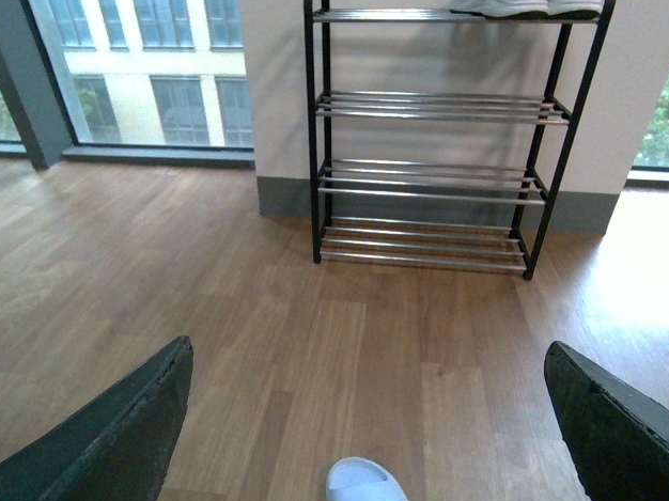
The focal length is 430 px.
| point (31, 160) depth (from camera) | 161 cm |
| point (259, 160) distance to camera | 120 cm |
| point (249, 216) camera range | 125 cm |
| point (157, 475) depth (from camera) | 8 cm |
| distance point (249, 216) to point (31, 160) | 100 cm |
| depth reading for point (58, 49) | 156 cm |
